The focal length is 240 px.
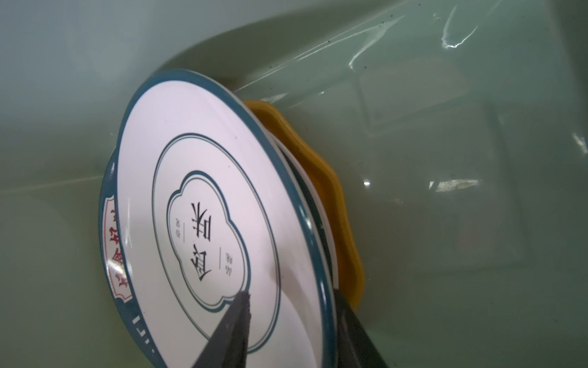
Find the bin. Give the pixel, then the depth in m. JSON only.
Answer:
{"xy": [53, 56], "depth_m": 0.093}

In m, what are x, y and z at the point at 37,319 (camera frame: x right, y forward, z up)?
(-0.168, 0.156, -0.082)

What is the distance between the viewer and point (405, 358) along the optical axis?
0.15 m

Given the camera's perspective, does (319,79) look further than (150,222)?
No

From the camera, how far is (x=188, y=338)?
15.8 cm

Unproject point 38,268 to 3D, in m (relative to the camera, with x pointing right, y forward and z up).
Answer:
(-0.174, 0.160, -0.053)

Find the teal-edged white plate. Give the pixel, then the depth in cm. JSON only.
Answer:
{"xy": [201, 185], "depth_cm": 12.7}

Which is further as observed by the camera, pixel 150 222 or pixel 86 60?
pixel 150 222

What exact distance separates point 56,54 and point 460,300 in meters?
0.22

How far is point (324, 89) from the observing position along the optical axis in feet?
0.47

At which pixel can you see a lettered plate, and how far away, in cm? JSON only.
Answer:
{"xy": [113, 259], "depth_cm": 18.1}

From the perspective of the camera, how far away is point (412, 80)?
5.04 inches

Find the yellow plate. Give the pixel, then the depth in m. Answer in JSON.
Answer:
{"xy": [339, 200], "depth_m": 0.126}

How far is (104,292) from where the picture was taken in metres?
0.19

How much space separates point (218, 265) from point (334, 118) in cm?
10.4

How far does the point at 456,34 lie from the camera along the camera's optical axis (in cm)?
11.8

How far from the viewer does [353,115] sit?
14.0 cm

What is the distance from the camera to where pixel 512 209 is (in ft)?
0.40

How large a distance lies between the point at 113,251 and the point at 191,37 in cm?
16.0

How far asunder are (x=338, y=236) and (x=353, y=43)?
0.10 m

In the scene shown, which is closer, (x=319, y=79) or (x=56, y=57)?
(x=56, y=57)
